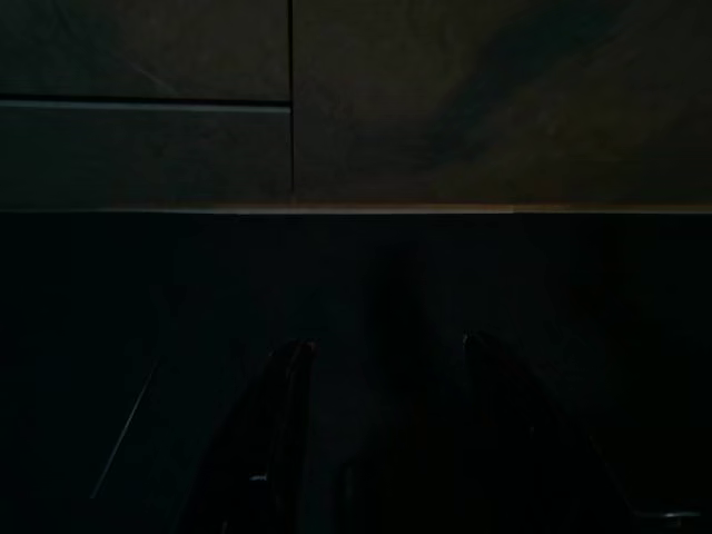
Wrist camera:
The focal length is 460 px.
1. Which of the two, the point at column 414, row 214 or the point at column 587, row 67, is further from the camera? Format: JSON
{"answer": "point at column 414, row 214"}
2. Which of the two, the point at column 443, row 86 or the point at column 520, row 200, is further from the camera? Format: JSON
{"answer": "point at column 520, row 200"}
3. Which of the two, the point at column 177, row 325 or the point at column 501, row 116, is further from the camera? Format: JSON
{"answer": "point at column 177, row 325"}
